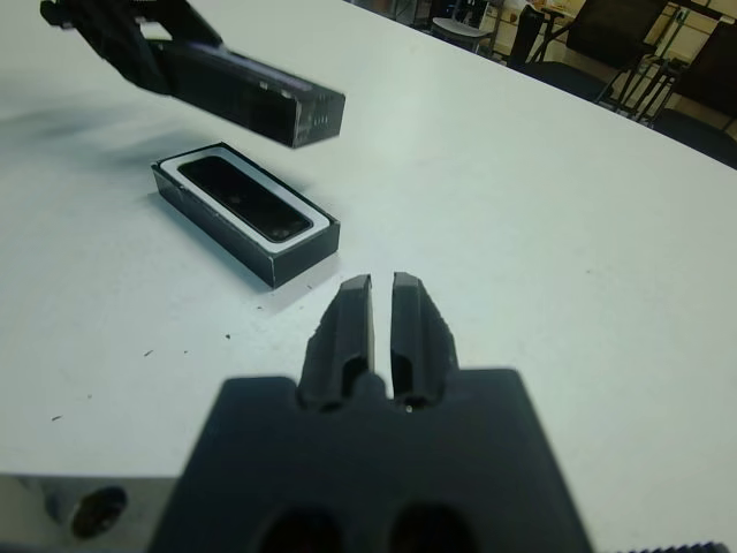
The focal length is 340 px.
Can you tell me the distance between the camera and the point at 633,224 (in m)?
0.295

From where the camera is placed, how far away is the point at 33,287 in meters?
0.155

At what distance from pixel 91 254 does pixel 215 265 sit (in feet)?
0.200

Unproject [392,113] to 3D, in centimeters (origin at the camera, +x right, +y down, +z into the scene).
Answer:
(1.2, -19.2, 36.0)

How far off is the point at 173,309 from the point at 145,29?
0.454m

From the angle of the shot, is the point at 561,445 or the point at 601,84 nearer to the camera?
the point at 561,445

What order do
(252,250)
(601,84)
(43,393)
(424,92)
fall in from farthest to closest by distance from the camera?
1. (601,84)
2. (424,92)
3. (252,250)
4. (43,393)

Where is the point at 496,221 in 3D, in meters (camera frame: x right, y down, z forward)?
(0.088, -0.056, 0.258)

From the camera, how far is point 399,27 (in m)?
0.623

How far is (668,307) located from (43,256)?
0.368 metres

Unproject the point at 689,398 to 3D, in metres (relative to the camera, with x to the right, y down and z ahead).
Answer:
(0.166, 0.055, 0.181)

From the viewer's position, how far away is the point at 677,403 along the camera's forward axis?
6.96 inches

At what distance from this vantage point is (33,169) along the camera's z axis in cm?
20.9

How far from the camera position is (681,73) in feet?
6.238

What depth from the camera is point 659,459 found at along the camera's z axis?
0.154 metres

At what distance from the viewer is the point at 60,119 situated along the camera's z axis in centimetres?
25.1

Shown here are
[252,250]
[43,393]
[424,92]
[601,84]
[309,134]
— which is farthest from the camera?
[601,84]

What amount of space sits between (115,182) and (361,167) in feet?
0.546

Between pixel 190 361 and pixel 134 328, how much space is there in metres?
0.031

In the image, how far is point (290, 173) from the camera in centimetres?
25.3

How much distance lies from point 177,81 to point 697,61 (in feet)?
9.046

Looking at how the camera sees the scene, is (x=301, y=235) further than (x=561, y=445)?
Yes

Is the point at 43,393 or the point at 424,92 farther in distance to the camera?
the point at 424,92
